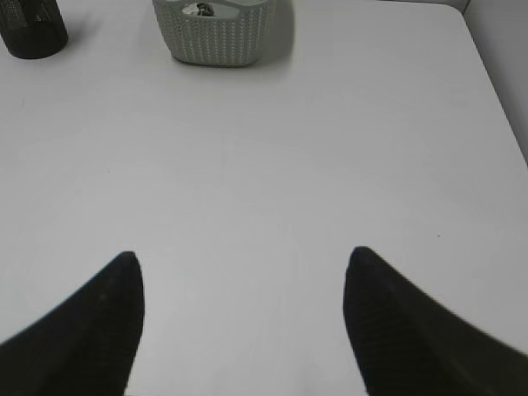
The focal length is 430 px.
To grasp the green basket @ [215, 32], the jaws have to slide left.
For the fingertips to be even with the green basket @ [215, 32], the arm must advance 428 mm.
